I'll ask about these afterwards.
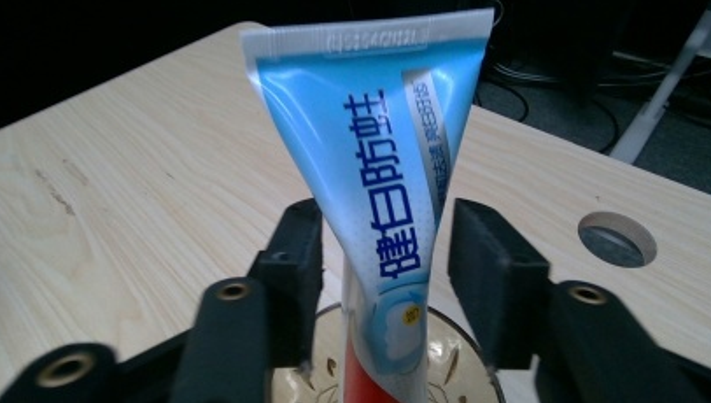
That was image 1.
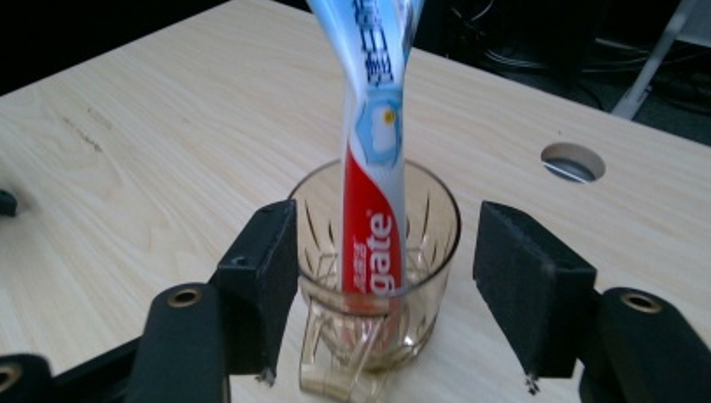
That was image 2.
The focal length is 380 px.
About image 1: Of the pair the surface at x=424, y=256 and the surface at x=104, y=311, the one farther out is the surface at x=104, y=311.
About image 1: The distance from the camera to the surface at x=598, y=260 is 261 millimeters.
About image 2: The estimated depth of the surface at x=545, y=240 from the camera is 78 millimeters.
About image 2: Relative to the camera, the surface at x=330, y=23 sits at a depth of 132 millimeters.
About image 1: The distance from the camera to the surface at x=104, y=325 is 252 millimeters.
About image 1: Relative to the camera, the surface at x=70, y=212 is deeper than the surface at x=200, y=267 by 45 millimeters.
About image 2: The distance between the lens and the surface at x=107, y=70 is 468 millimeters.
